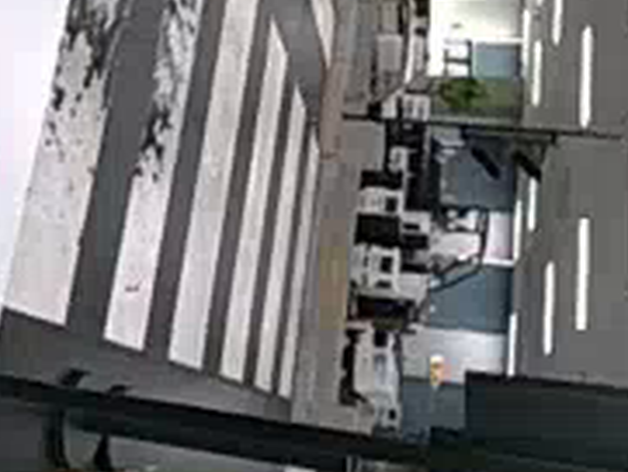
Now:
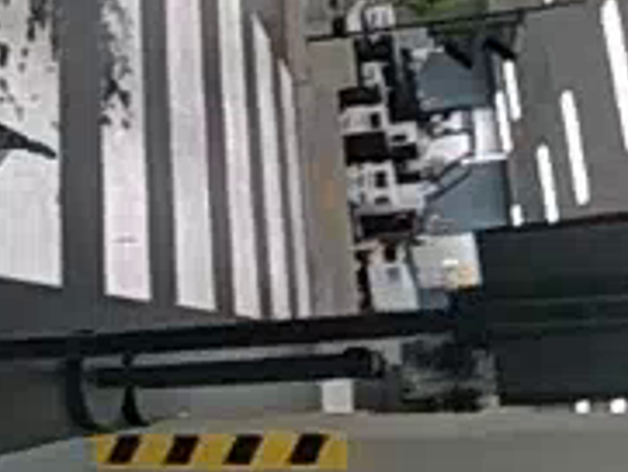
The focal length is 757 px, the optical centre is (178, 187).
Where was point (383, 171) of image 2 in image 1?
[389, 257]
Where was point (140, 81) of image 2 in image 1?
[177, 137]
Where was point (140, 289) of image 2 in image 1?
[136, 338]
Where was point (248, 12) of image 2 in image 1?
[291, 78]
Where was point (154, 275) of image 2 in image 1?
[151, 326]
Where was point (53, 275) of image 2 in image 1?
[59, 314]
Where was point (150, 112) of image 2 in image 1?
[180, 168]
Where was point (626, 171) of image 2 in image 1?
out of view
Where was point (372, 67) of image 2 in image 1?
[400, 152]
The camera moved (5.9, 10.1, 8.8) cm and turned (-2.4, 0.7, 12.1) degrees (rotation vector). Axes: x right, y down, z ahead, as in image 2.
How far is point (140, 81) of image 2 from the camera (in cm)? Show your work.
In image 1: (177, 137)
Lens distortion: small
Corrected for the turn = (177, 137) rotated by (2.4, -0.7, -12.1) degrees = (154, 108)
Shift in y = 108 - 81 = 27 px
Pixels from centre = 108 - 187 = -79 px
Depth = (focal length × move down - pixels from centre × move ahead) / shift = (757 × 10.1 - (-79) × 8.8) / 27 = (7645.7 - (-695.2)) / 27 = 8340.9 / 27 = 308.9 cm
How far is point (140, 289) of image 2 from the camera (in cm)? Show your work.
In image 1: (136, 338)
Lens distortion: small
Corrected for the turn = (136, 338) rotated by (2.4, -0.7, -12.1) degrees = (156, 312)
Shift in y = 312 - 289 = 23 px
Pixels from centre = 312 - 187 = 125 px
Depth = (focal length × move down - pixels from centre × move ahead) / shift = (757 × 10.1 - 125 × 8.8) / 23 = (7645.7 - 1100) / 23 = 6545.7 / 23 = 284.6 cm
